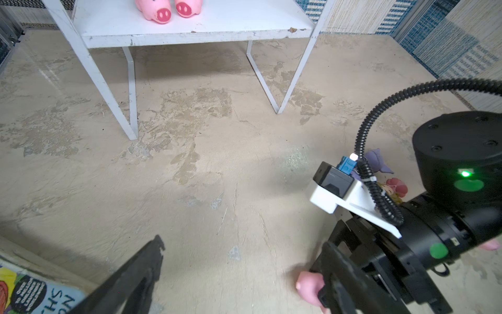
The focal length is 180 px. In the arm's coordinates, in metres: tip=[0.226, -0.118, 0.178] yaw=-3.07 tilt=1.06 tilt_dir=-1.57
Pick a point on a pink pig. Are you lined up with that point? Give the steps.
Pink pig: at (157, 10)
Where the gripper would land, going straight down: (221, 268)
Offset right in the image: about -0.087 m
Offset up in the image: about 0.207 m
Image right, in the arm's axes = (cos(yaw), sin(yaw)) = (cos(-3.07), sin(-3.07)) = (-0.997, -0.072)
Image up, in the arm's axes = (-sin(yaw), cos(yaw)) = (0.072, -0.997)
Move = offset right * image right + offset up * image up = -0.087 * (-0.997, -0.072) + 0.207 * (0.072, -0.997) = (0.102, -0.200) m
Target = tip + move = (0.226, -0.118) + (0.102, -0.200) = (0.328, -0.318) m
Distance to move = sqrt(0.102^2 + (-0.200)^2) = 0.225 m
Lined up (within 0.02 m)? 0.225 >= 0.02, so no
